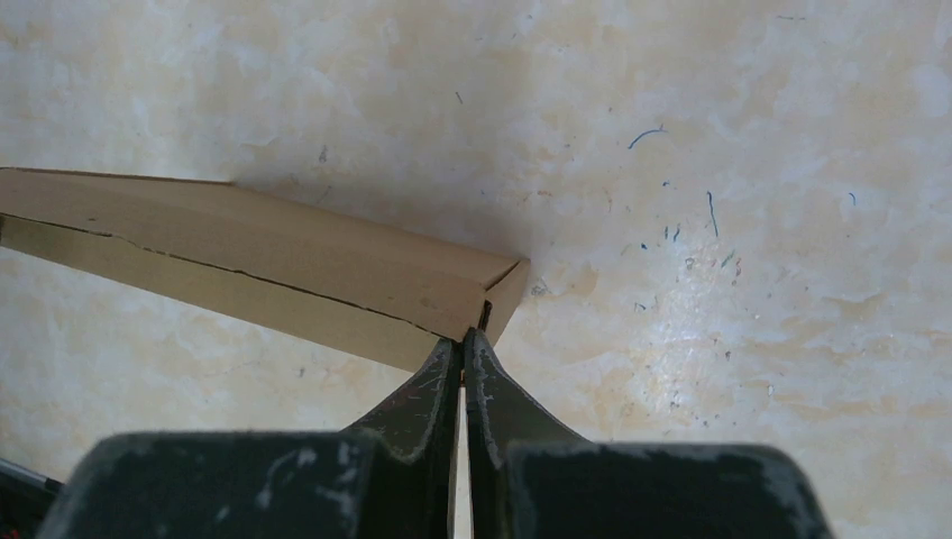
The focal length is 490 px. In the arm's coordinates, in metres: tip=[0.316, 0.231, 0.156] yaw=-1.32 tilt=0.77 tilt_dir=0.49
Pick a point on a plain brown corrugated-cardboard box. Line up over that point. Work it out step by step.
Plain brown corrugated-cardboard box: pixel (365, 286)
Where the gripper would land: (513, 286)
Error right in the picture: about -0.037 m
Error up in the picture: about 0.013 m
Picture right, in the arm's axes = (cos(yaw), sin(yaw)) = (cos(-1.32), sin(-1.32)) = (0.248, -0.969)
Picture up, in the arm's axes = (-sin(yaw), cos(yaw)) = (0.969, 0.248)
Move = error right * picture right + error up * picture up = -0.037 * (0.248, -0.969) + 0.013 * (0.969, 0.248) = (0.003, 0.039) m
New position = tip + move = (0.316, 0.231) + (0.003, 0.039) = (0.319, 0.270) m
Length of the move = sqrt(0.003^2 + 0.039^2) = 0.039 m
Already lined up (within 0.02 m)? 0.039 >= 0.02, so no
